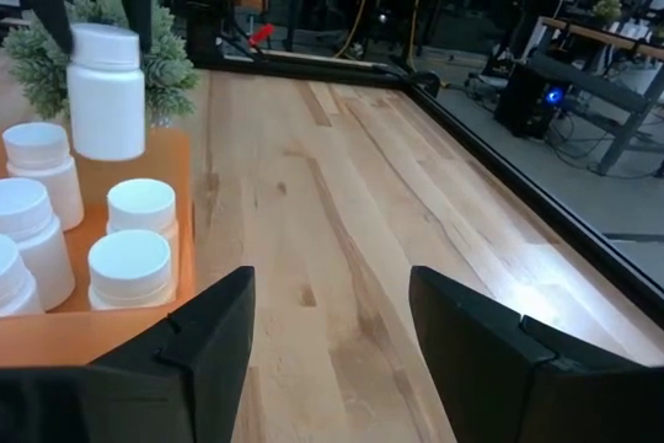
> Is the plant at column 39, row 60 sitting left or right of the fingertips?
left
> The plant at column 39, row 60 — how far ahead of the fingertips along the approach axis (inches)? Round it. Leave out the unit.
9
> Does the end effector need a leftward or rightward shift to align with the bottle at column 105, row 78?
left
